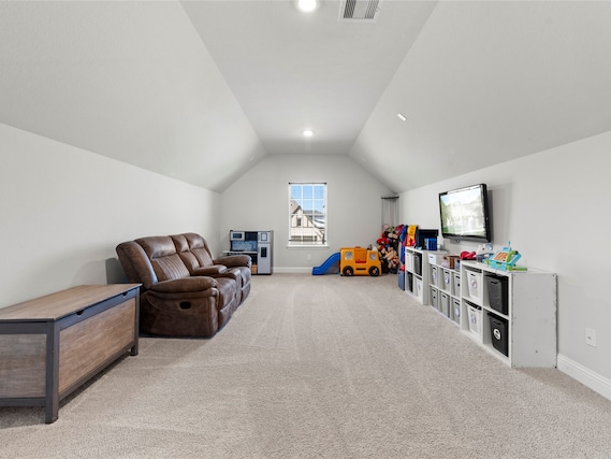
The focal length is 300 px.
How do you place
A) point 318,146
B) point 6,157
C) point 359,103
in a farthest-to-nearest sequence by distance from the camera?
point 318,146 → point 359,103 → point 6,157

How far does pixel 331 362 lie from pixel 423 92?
112 inches

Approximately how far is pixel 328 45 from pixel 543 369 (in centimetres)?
338

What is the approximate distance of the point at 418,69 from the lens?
116 inches

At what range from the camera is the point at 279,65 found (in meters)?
3.14

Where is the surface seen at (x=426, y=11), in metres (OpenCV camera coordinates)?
(0.93, -1.66, 2.29)

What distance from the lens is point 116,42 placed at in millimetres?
2147

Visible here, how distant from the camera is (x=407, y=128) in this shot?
4.12 m

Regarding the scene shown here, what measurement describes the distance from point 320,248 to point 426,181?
3.08 meters

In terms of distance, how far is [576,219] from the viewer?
2342mm

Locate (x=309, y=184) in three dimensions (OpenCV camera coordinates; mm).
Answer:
(113, -1126, 7538)

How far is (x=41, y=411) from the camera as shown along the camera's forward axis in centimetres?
196

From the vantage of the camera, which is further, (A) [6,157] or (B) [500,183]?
(B) [500,183]

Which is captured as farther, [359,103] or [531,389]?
[359,103]

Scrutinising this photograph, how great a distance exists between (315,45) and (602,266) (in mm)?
2894

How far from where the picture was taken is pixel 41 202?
2432 millimetres

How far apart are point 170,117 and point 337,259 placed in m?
4.74

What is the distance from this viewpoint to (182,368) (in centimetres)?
253

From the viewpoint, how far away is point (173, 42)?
2.50m

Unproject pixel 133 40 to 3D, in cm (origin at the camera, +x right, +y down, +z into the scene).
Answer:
(-125, -138, 223)

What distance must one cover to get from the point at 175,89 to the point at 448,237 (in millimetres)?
3967

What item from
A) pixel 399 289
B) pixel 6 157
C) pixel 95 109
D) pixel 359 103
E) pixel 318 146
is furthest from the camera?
pixel 318 146
